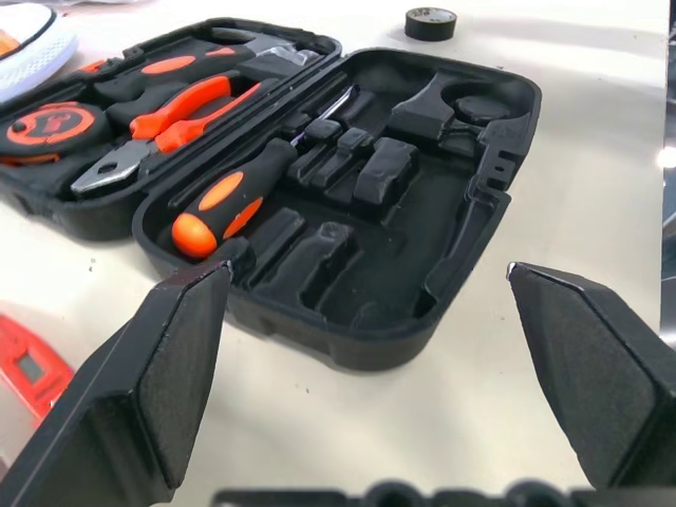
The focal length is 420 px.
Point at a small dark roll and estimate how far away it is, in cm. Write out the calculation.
Location: (431, 20)
Endpoints: (406, 22), (454, 26)
Apparent size = sqrt((454 - 406)^2 + (26 - 22)^2) = 48 px
Actual size ≈ 4.7 cm
Distance from the camera = focal length * actual size / apparent size = 420 * 4.7 / 48 = 41.1 cm
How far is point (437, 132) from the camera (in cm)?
24.4
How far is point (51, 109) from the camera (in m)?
0.26
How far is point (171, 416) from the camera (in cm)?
6.8
